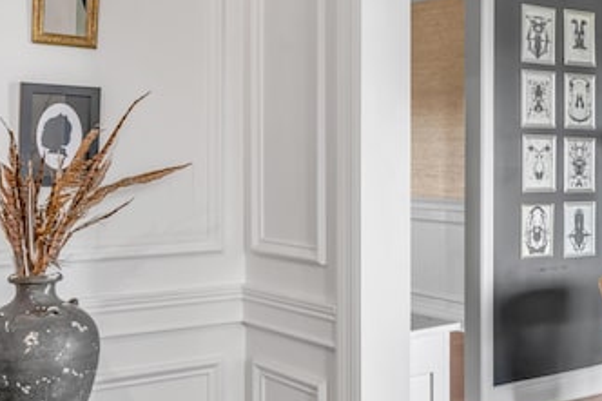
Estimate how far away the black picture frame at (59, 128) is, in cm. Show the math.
Endpoints: (50, 84), (50, 185)
True span ≈ 25.3 cm
Span in pixels = 185 - 84 = 101 px
Focal length ≈ 880 px
Distance from the camera = focal length * true span / span in pixels = 880 * 25.3 / 101 = 220.4 cm
